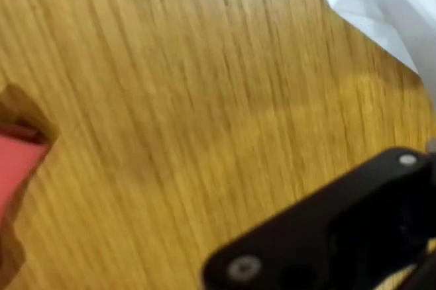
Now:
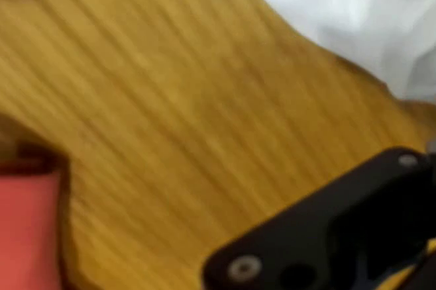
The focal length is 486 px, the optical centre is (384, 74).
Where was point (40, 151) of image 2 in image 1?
[37, 126]
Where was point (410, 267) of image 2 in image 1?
on the gripper
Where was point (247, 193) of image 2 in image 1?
[182, 199]
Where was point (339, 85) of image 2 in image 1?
[280, 144]
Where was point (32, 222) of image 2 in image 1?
[13, 178]
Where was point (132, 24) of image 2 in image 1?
[156, 63]
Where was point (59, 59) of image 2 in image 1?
[90, 68]
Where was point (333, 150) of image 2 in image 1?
[258, 186]
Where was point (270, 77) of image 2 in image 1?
[235, 125]
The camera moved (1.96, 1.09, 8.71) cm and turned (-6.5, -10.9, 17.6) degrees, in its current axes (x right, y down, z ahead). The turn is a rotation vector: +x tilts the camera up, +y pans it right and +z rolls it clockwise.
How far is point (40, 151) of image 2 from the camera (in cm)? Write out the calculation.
Match in image 1: (37, 126)
Lens distortion: small
With the camera's turn undone = (37, 126) rotated by (6.5, 10.9, -17.6) degrees = (183, 146)
Shift in x = 183 - 40 = 143 px
Pixels from centre = 183 - 384 = -201 px
Depth = (focal length · move right - pixels from centre · move ahead) / shift = (486 · 1.96 - (-201) · 8.71) / 143 = (952.56 - (-1750.71)) / 143 = 2703.27 / 143 = 18.9 cm
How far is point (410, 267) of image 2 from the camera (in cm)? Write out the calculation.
Match in image 1: it moves with the camera, so can't triangulate
Estimated depth ≈ 11.7 cm
